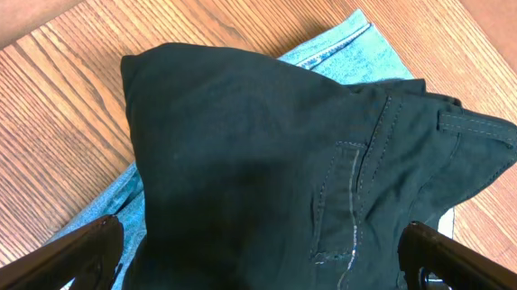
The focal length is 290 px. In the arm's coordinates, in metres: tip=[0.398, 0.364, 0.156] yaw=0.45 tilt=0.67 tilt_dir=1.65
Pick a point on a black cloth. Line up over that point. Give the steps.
Black cloth: at (359, 172)
Where the gripper would land: (210, 196)
Gap right in the picture ~ 0.080 m
Gap up in the picture ~ 0.020 m
Picture right, in the arm's axes = (cos(yaw), sin(yaw)) = (cos(0.45), sin(0.45)) = (0.900, 0.435)
Picture up, in the arm's axes = (-sin(yaw), cos(yaw)) = (-0.435, 0.900)
Move = gap right * picture right + gap up * picture up = 0.080 * (0.900, 0.435) + 0.020 * (-0.435, 0.900) = (0.063, 0.053) m
New position = tip + move = (0.398, 0.364) + (0.063, 0.053) = (0.461, 0.417) m
Length of the move = sqrt(0.063**2 + 0.053**2) = 0.082 m
Lined up before moving (within 0.02 m)? 0.082 >= 0.02, so no
